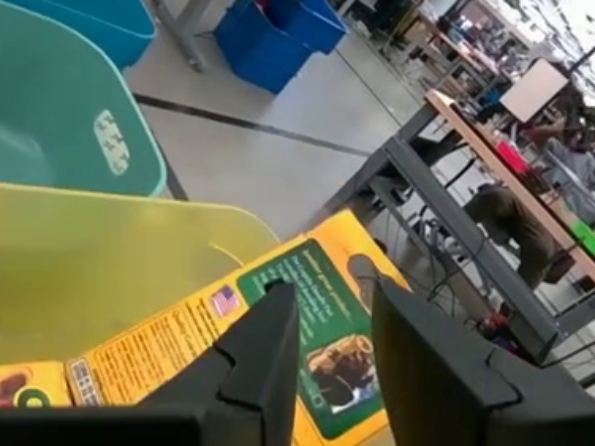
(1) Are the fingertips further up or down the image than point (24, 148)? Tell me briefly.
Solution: The fingertips are further down in the image.
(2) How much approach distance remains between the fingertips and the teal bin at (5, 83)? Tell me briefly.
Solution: The teal bin at (5, 83) is 13.4 cm ahead.
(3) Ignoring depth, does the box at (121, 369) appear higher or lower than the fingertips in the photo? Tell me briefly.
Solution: In the photo, the box at (121, 369) appears lower than the fingertips.
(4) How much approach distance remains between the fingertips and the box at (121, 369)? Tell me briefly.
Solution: The box at (121, 369) is 4.5 cm ahead.
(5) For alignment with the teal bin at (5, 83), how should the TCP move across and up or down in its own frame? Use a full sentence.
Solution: The gripper should go 13.4 cm to the left and 3.1 cm up.
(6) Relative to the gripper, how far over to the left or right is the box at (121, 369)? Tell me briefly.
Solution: Best guess: 6.5 cm to the left.
